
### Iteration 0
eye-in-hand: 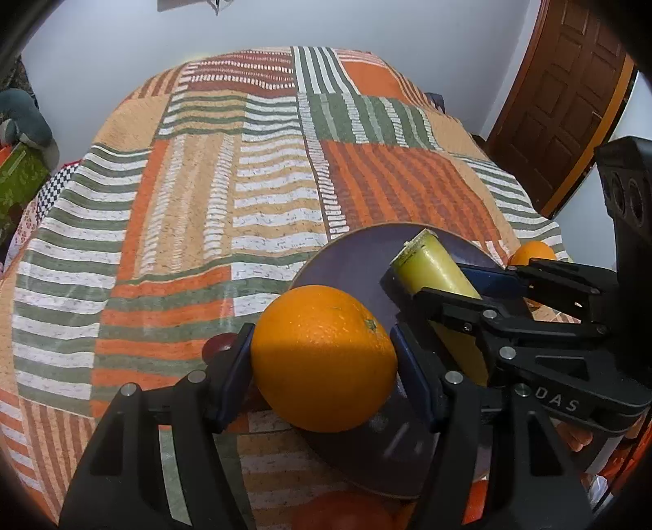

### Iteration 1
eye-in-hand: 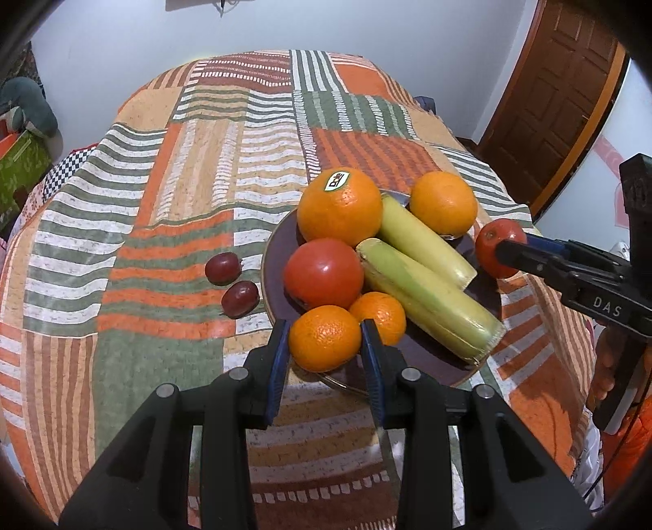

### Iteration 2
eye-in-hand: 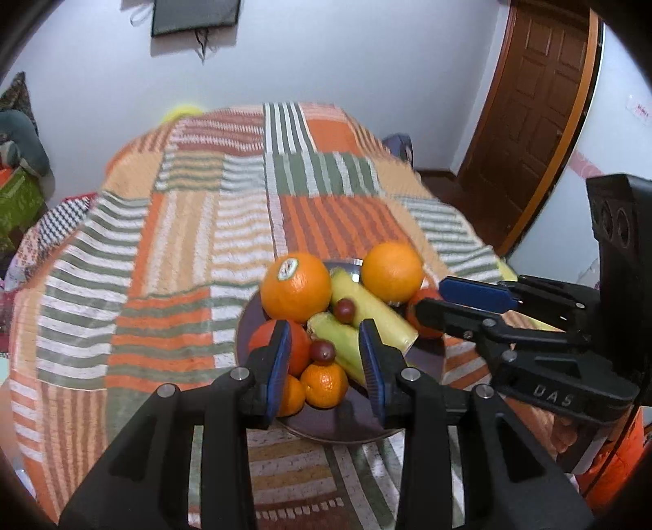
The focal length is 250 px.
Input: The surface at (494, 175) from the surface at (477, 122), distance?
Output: 47.6 cm.
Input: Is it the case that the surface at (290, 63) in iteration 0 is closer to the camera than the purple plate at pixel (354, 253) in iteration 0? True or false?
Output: False.
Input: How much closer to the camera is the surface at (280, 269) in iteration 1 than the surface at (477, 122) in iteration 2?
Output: 139.0 cm.
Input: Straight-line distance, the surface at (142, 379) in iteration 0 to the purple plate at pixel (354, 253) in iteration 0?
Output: 17.0 cm.
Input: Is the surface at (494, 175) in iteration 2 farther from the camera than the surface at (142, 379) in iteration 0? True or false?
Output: True.
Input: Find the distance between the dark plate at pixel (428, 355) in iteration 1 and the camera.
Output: 15.5 cm.
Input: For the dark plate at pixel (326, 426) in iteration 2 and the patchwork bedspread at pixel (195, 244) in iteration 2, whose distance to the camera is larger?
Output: The patchwork bedspread.
